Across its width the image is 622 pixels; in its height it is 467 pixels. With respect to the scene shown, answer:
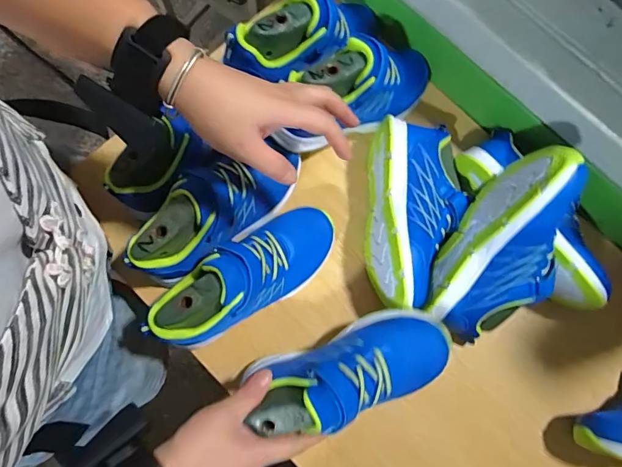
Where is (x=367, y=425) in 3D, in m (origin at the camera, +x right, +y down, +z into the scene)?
(0.067, 0.227, 0.495)

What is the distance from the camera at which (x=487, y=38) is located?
18.37 inches

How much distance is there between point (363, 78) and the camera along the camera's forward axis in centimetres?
45.2

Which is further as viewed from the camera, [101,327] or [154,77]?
[101,327]

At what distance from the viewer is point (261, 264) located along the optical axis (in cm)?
44.1

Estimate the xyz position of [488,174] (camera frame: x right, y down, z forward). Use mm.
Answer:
(203, -67, 479)

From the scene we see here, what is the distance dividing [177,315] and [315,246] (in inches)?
6.72

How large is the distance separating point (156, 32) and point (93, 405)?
1.274 ft

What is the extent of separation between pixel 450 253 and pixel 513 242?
7.7 cm

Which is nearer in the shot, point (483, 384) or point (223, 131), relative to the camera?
point (223, 131)

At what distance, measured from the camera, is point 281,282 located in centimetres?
46.9

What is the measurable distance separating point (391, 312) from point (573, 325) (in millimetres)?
249

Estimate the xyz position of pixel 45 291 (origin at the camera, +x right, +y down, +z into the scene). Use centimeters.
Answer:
(-15.8, 3.5, 24.9)

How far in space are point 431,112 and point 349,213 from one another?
0.605 ft

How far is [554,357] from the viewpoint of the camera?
511 millimetres

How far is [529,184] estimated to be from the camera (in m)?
0.405

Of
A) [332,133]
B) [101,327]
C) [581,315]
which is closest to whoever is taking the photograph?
[332,133]

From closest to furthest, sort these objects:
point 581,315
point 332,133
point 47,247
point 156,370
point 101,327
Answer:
1. point 47,247
2. point 332,133
3. point 101,327
4. point 581,315
5. point 156,370

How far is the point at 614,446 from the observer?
1.418 feet

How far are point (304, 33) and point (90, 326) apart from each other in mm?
372

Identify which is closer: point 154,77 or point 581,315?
point 154,77

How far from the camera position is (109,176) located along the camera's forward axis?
439mm

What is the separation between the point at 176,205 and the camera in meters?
0.427
